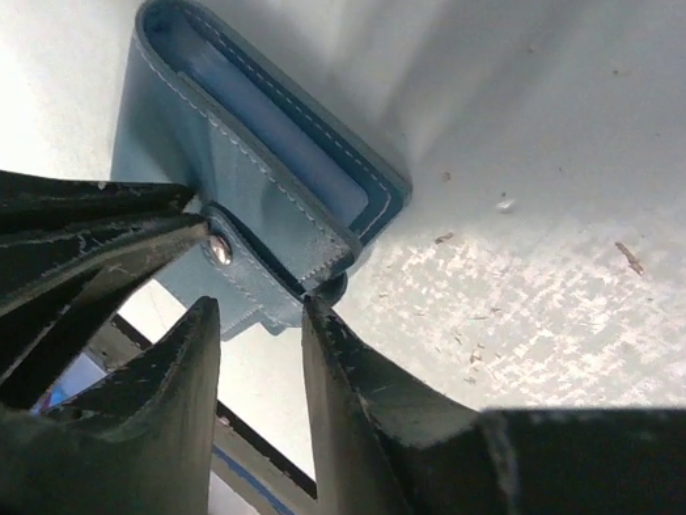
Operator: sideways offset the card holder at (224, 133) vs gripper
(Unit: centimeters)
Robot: left: 0.8 cm
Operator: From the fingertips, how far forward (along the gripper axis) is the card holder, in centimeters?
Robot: about 1.7 cm
